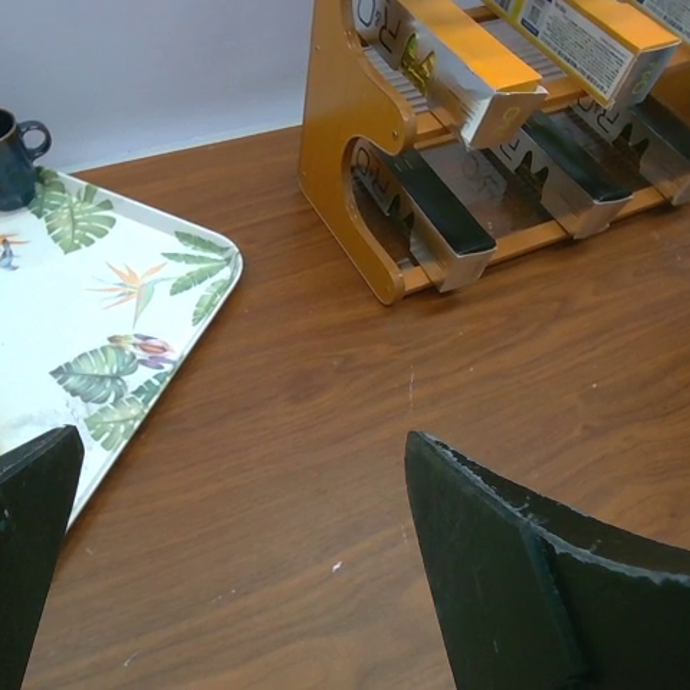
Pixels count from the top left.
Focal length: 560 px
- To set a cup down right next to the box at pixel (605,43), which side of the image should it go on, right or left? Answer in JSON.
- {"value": "right"}
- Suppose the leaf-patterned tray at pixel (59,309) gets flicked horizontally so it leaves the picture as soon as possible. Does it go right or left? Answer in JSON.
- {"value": "left"}
